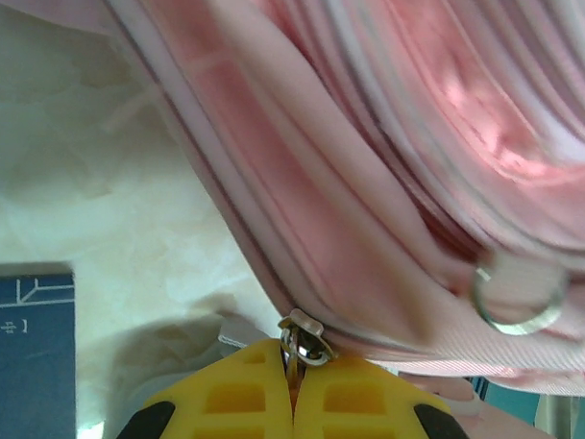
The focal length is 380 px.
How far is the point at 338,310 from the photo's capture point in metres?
0.09

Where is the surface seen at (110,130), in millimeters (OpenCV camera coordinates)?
(-76, -37, 156)

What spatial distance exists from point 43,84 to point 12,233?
0.193 feet

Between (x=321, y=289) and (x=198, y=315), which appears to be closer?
(x=321, y=289)

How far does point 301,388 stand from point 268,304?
0.426 feet

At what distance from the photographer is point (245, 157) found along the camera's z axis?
8.8cm

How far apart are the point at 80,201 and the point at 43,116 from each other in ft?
0.11

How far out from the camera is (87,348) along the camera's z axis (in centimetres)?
15.7

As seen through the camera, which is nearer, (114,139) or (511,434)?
(114,139)

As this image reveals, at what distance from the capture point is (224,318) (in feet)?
0.61

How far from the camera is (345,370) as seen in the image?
0.07 m

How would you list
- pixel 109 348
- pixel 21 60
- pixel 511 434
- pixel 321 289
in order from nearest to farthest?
1. pixel 321 289
2. pixel 21 60
3. pixel 109 348
4. pixel 511 434

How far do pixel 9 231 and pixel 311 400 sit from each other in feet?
0.45

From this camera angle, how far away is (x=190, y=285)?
0.18 metres

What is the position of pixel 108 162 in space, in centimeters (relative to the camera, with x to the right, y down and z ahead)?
(-7.7, -2.4, 15.6)

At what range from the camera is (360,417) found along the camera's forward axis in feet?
0.20

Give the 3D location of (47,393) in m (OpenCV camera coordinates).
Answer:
(-0.094, 0.067, 0.142)

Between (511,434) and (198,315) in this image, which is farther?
(511,434)

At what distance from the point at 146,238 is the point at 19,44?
0.284 ft

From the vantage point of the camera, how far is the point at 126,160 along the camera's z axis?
0.525ft

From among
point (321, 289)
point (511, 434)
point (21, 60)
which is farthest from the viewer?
point (511, 434)

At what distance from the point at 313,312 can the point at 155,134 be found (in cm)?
11.7

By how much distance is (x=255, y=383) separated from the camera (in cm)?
7.1
